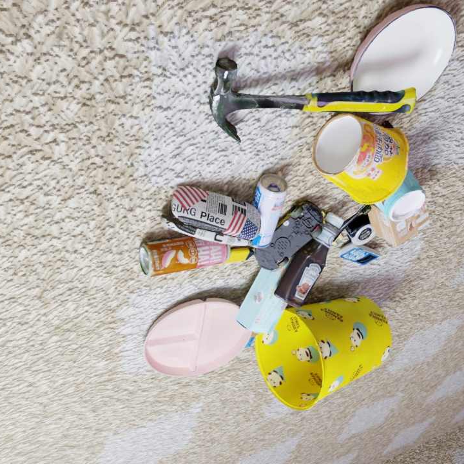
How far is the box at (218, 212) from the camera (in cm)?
96.0
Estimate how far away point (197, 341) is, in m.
1.208
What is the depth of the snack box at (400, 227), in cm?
118.8
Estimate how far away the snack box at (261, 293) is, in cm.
118.9
